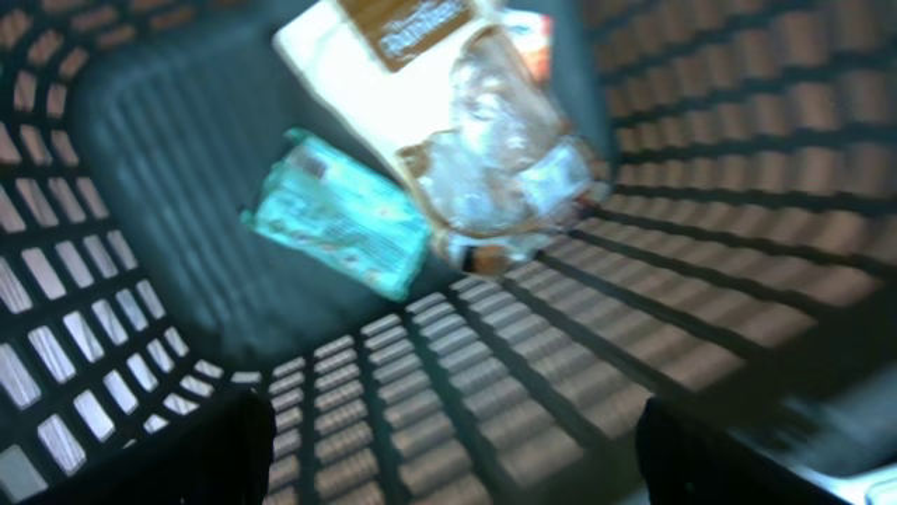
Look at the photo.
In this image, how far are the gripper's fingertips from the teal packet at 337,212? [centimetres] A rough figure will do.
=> about 24 centimetres
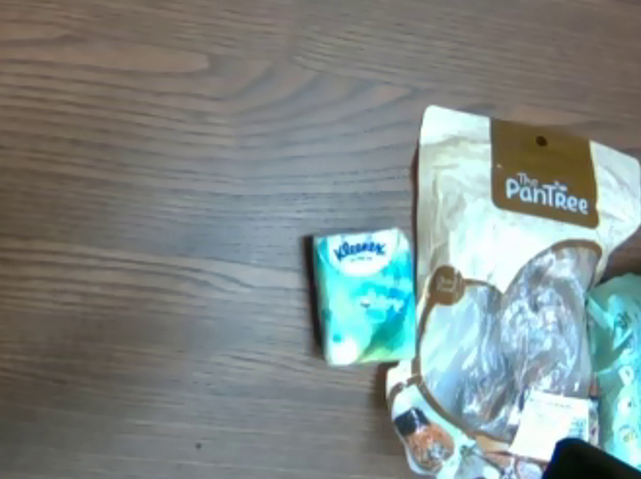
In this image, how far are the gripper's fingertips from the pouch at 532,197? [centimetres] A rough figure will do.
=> about 34 centimetres
